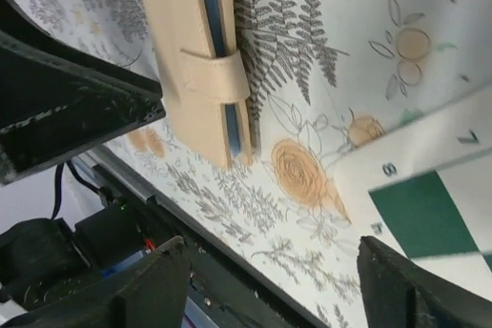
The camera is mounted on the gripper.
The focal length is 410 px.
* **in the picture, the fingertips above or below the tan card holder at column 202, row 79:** Below.
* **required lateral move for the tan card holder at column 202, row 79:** Left.
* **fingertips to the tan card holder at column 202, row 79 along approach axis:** 9 centimetres.
